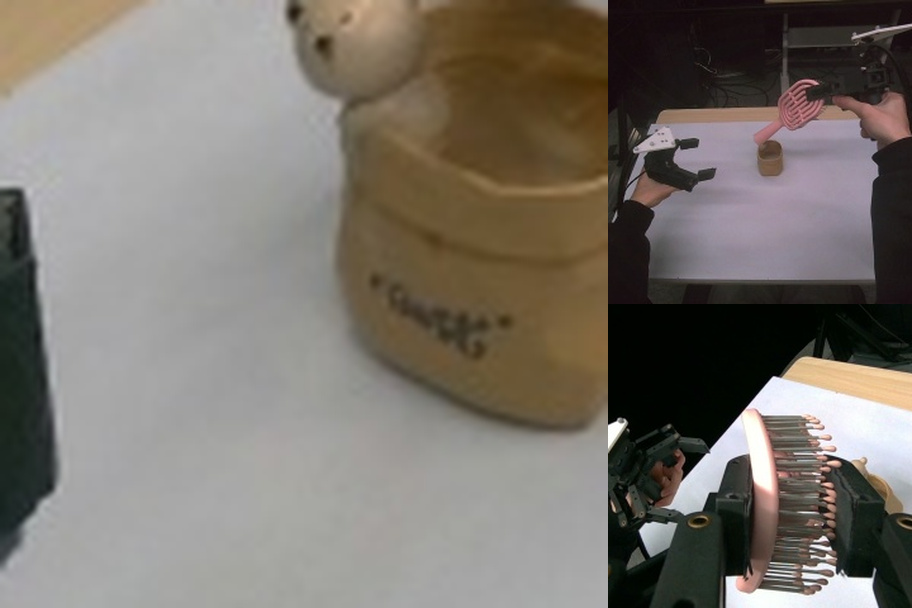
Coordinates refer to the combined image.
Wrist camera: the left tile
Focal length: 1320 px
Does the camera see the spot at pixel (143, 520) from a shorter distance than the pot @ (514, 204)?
No.
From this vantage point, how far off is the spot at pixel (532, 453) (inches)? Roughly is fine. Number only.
12
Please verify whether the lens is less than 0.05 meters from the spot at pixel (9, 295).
No.
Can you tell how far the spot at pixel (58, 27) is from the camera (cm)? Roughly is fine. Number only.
50
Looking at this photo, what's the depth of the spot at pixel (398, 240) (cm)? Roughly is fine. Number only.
29
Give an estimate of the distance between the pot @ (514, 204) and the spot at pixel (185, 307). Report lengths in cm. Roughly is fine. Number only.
12
